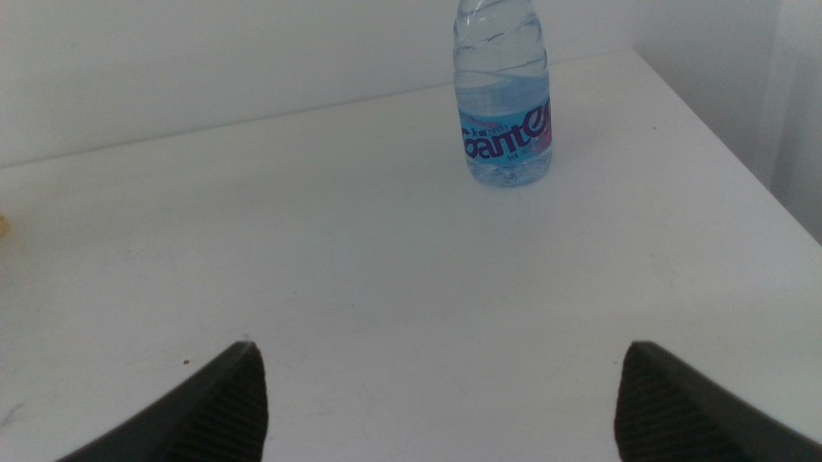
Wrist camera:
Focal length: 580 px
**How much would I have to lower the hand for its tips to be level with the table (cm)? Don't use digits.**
Fourteen centimetres.

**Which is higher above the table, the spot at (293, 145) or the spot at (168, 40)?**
The spot at (168, 40).

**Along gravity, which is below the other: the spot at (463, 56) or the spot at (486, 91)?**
The spot at (486, 91).

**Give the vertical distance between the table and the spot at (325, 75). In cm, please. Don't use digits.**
Three centimetres.

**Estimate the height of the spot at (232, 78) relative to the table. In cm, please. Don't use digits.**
Four centimetres.

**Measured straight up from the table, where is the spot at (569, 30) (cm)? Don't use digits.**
Three centimetres.

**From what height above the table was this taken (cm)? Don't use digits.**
Twenty-four centimetres.

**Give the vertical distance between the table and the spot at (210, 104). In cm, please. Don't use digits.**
Two centimetres.

